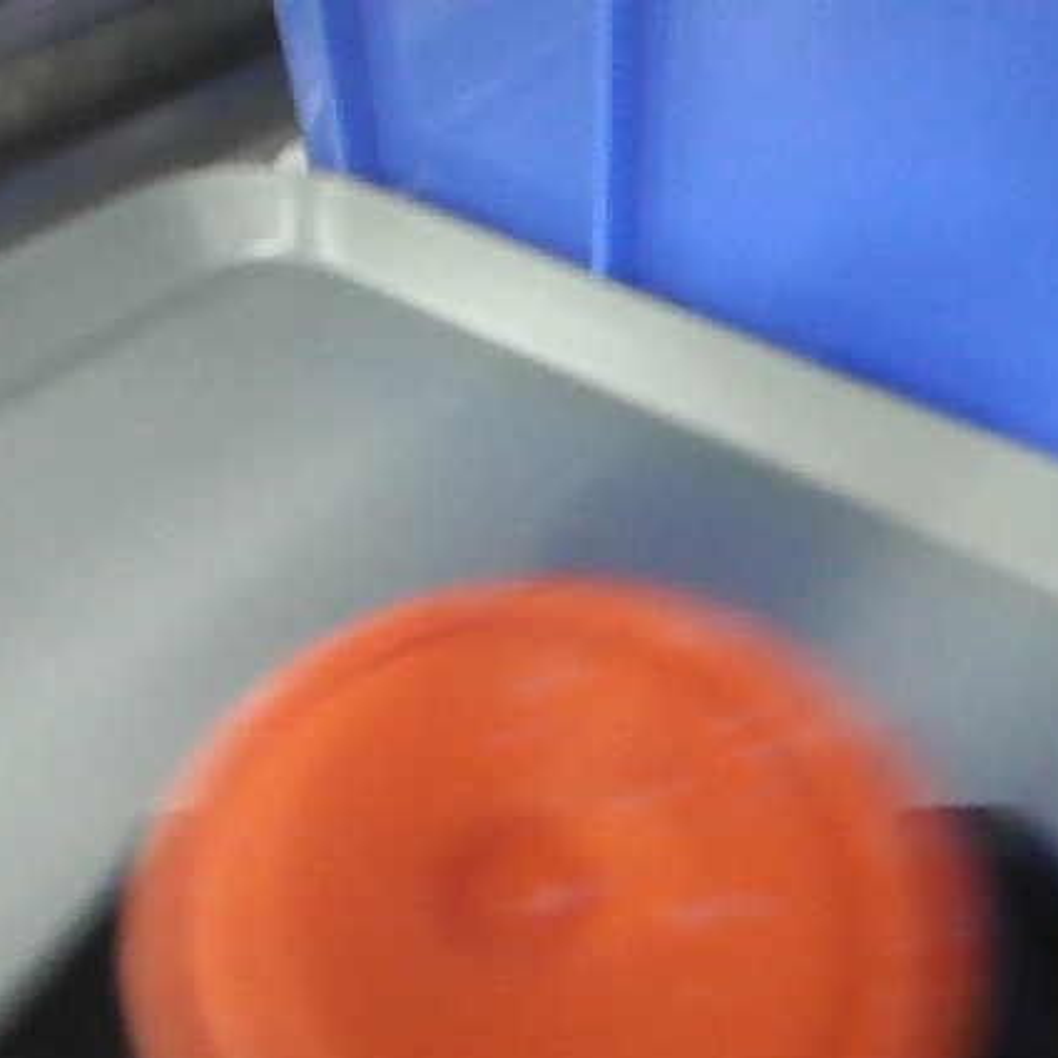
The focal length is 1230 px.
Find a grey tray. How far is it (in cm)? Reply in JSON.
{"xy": [250, 409], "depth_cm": 23.8}
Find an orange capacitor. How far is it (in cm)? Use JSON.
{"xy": [541, 894], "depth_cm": 8.1}
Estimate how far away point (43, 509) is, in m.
0.217
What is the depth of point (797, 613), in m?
0.203
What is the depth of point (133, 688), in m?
0.188
